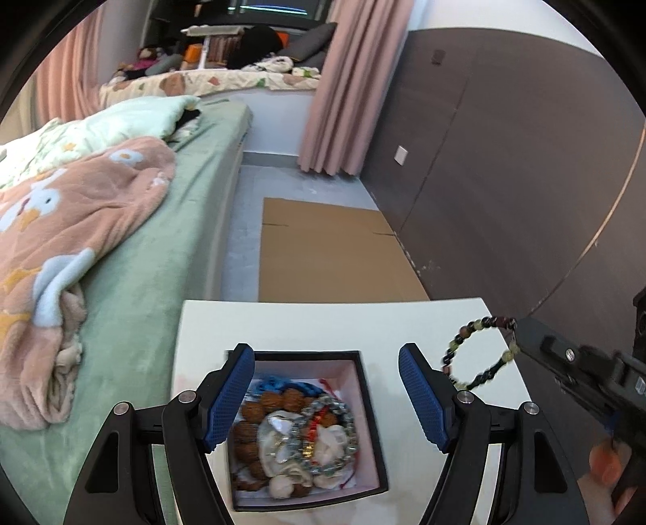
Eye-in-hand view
estimated depth of the spot at (368, 231) - 1.2 m
proximity winner the spot at (317, 466) vs the spot at (308, 160) - the spot at (317, 466)
far object the spot at (310, 175) vs the spot at (315, 221) - the spot at (310, 175)
farther from camera (the spot at (280, 309) vs the spot at (298, 187)) - the spot at (298, 187)
spatial distance the spot at (315, 221) to the spot at (298, 187) - 0.4 m
d(the spot at (310, 175), the spot at (317, 466)) - 1.6 m
